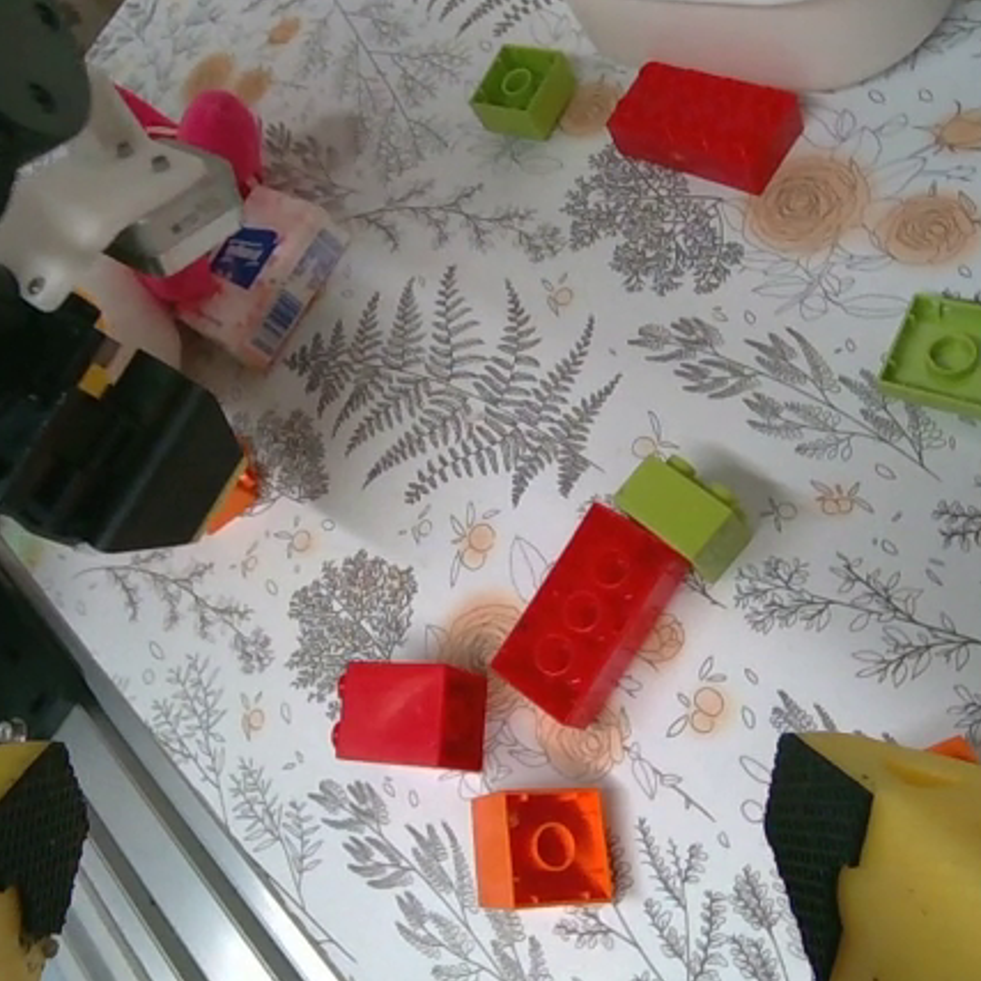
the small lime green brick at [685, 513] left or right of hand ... right
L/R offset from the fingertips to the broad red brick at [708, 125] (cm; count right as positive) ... +11
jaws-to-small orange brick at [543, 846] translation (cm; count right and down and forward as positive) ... (+4, +15, +12)
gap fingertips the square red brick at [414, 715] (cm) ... 20
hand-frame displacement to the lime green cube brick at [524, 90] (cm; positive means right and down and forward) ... (+5, -5, +33)
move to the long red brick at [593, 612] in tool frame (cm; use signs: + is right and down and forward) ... (+6, +9, +16)
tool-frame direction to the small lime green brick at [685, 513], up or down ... down
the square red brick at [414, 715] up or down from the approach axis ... down
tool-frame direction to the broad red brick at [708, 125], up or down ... up
